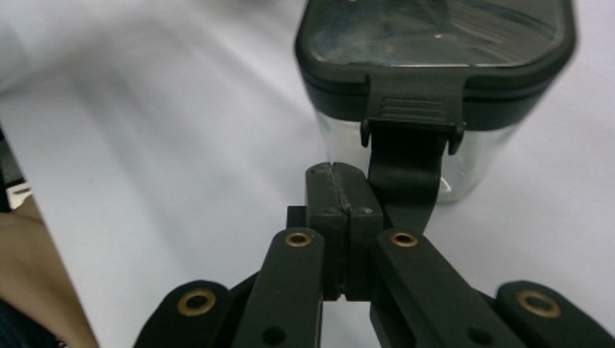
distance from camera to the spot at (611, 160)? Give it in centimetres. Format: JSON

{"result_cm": 14.2}

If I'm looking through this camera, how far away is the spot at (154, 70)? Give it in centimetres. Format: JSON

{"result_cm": 23.9}

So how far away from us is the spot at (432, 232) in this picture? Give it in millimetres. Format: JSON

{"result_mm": 145}

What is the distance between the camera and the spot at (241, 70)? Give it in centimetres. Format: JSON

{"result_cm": 22.0}

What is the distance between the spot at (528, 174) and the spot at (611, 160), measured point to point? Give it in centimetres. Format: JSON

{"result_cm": 3.5}

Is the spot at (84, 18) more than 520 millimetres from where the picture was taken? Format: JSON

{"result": false}

